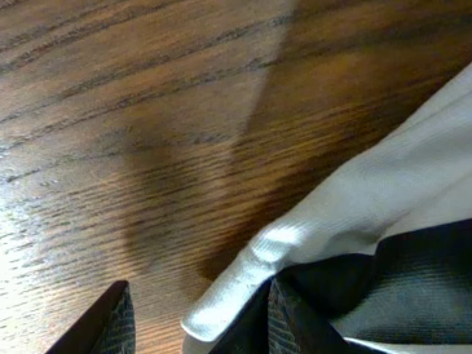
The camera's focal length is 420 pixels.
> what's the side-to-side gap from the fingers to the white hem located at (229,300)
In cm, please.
Right: 0.7 centimetres.
